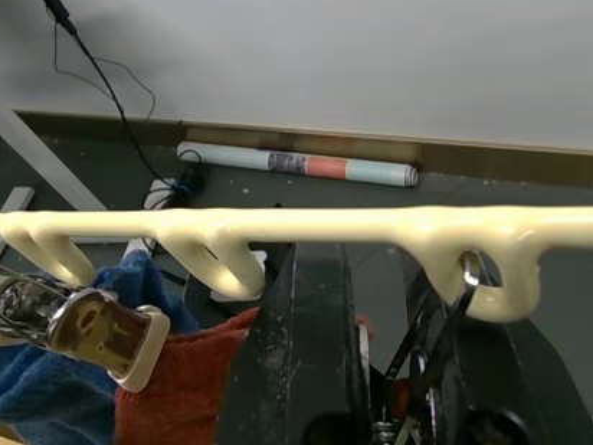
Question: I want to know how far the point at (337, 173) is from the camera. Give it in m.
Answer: 1.222

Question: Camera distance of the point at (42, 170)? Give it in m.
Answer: 1.103

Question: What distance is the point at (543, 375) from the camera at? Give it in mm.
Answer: 64

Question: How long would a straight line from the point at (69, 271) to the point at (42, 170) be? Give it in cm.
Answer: 111.3

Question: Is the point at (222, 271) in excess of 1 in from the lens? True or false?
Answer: True

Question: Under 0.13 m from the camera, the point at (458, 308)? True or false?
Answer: True

